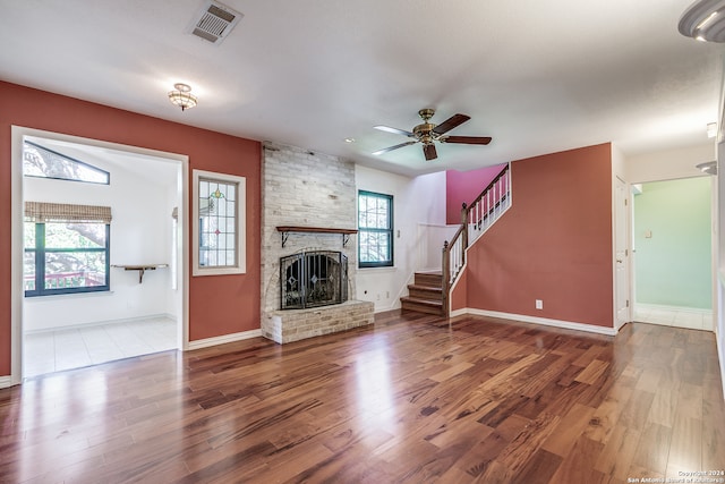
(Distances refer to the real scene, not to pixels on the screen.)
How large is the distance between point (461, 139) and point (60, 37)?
10.9 ft

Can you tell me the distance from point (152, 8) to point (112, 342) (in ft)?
13.8

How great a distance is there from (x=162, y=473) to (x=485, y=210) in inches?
233

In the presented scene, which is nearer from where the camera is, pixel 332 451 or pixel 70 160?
pixel 332 451

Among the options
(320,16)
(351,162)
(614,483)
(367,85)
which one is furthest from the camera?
(351,162)

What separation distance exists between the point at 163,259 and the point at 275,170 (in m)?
3.20

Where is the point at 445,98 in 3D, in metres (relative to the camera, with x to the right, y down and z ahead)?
(0.80, -1.39, 3.28)

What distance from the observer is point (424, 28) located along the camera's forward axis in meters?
2.23

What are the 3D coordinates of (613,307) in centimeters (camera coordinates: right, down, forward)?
(347, 91, 469)

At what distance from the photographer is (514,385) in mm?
2990

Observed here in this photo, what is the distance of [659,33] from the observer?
7.45ft

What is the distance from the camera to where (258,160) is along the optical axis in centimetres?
472

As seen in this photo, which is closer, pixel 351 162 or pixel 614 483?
pixel 614 483

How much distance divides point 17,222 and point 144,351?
187 cm

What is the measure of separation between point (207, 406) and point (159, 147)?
2.87m

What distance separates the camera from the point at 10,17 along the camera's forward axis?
2.14m

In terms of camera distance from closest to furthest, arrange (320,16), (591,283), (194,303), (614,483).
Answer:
(614,483) → (320,16) → (194,303) → (591,283)

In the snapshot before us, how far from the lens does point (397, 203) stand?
6.77 metres

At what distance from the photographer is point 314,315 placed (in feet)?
15.4

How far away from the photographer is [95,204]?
563 cm

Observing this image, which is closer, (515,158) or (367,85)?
(367,85)

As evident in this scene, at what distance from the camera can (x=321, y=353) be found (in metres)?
3.94

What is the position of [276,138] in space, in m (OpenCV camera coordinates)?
(-1.16, -1.40, 4.62)
